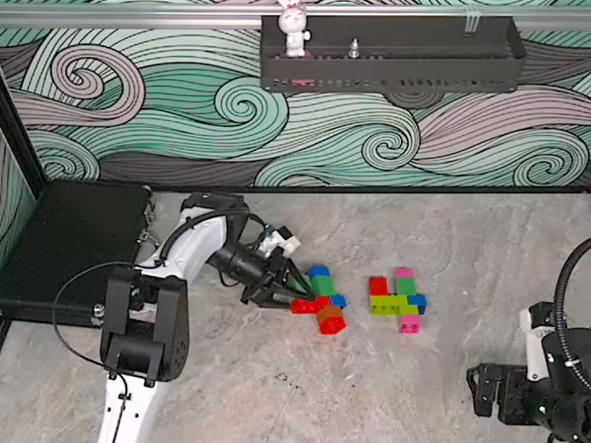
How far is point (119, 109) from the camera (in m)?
1.13
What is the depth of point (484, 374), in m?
0.72
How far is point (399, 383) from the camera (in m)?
0.96
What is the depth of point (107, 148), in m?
1.20
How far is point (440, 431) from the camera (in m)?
0.91
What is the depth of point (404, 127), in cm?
117.4
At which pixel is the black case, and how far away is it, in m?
(79, 237), 1.092 m
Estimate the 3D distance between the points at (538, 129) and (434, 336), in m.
0.48
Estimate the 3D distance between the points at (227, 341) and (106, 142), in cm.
47.8
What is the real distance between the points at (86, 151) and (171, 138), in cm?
17.5
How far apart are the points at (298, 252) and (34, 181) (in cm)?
56.4
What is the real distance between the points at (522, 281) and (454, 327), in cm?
17.6
